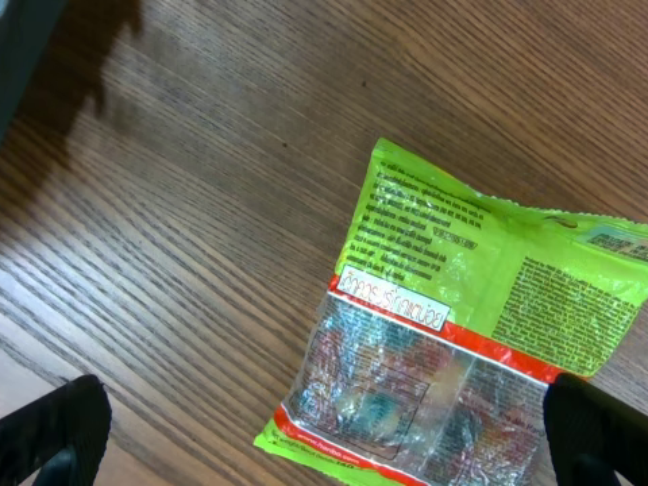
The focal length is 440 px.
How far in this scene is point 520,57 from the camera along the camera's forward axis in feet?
0.639

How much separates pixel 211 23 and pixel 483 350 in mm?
190

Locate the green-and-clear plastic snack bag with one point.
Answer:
(489, 297)

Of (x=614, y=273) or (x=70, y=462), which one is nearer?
(x=70, y=462)

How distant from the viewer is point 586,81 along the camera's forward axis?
0.639 feet

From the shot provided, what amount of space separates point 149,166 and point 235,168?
4.2cm

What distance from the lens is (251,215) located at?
21.3cm

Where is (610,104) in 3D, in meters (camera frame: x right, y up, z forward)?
(0.130, 0.063, 0.196)

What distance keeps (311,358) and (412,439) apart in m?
0.058

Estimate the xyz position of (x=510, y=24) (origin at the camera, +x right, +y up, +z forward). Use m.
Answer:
(0.083, 0.097, 0.193)

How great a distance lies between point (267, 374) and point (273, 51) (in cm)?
15.8

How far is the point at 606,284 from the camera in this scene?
187mm

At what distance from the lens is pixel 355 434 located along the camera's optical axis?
20.0 centimetres

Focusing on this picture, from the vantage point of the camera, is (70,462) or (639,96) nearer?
(70,462)

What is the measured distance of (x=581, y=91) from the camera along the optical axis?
196mm

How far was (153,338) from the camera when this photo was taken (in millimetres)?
227

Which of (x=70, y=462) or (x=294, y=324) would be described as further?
(x=294, y=324)

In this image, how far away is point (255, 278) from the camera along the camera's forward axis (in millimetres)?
219
